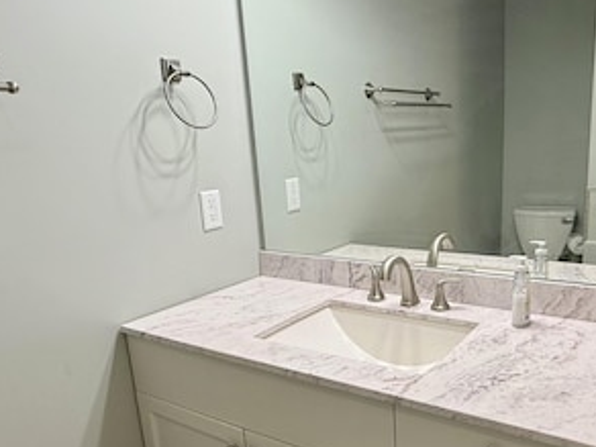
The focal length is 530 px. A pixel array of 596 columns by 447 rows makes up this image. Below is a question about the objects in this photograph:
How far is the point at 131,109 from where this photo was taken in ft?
5.11

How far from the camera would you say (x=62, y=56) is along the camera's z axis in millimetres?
1420

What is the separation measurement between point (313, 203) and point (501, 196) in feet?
2.21

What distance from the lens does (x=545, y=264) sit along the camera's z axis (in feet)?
4.63

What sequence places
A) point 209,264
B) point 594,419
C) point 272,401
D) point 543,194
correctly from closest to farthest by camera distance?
point 594,419 → point 272,401 → point 543,194 → point 209,264

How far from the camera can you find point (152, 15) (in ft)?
5.27

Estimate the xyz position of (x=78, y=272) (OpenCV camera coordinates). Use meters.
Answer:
(-0.54, 0.13, 1.47)

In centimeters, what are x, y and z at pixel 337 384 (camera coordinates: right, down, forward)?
(9, 34, 109)

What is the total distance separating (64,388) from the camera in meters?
1.44

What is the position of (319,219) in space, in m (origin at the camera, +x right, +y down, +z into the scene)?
(0.10, -0.01, 1.94)

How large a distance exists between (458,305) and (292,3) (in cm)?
115

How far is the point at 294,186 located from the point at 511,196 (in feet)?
2.51

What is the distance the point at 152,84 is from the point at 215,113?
0.24 metres

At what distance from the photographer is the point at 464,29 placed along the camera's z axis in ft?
5.60

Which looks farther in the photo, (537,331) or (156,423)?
(156,423)

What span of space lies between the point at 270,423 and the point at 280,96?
1.12 m

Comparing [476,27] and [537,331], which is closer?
[537,331]

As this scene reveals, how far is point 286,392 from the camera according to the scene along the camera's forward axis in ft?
3.98

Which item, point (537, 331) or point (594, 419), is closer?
point (594, 419)

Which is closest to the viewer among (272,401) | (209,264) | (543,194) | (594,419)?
(594,419)

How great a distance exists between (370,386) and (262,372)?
0.30 m

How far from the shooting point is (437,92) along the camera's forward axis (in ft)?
5.92

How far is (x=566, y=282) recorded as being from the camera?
1.32 meters
